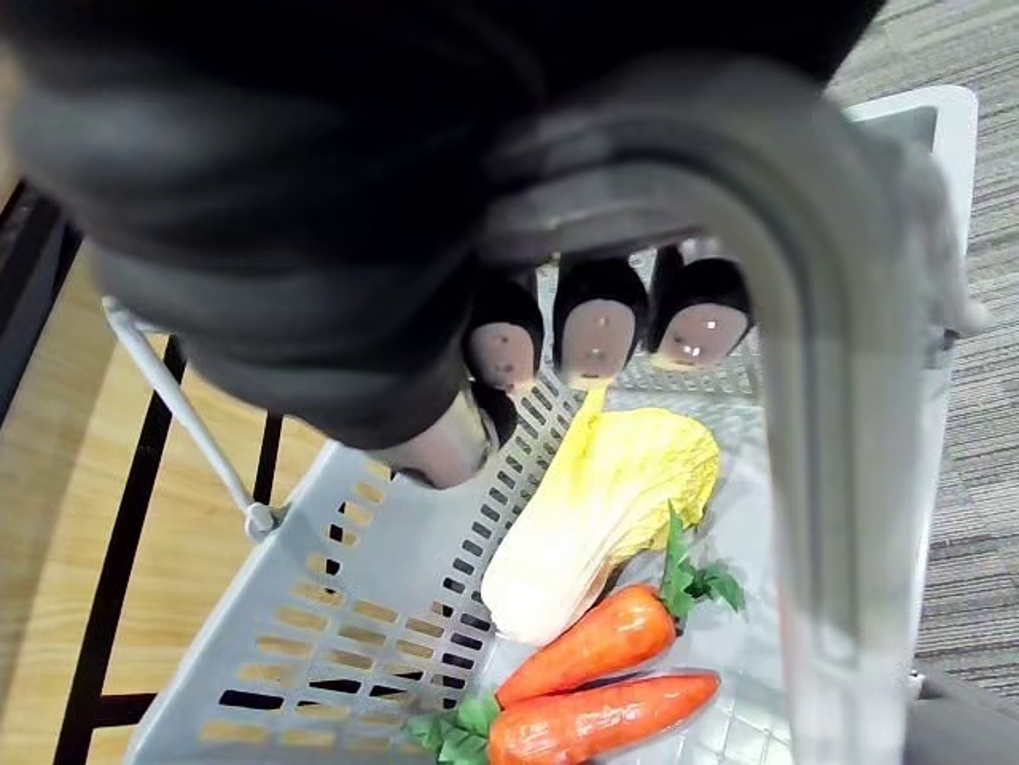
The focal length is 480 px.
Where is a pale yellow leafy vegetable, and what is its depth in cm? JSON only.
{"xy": [596, 510], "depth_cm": 30.2}
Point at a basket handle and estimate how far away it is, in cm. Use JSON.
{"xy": [260, 518], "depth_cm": 23.7}
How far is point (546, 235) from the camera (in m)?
0.07
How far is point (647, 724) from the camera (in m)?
0.26
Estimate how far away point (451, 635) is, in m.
0.31
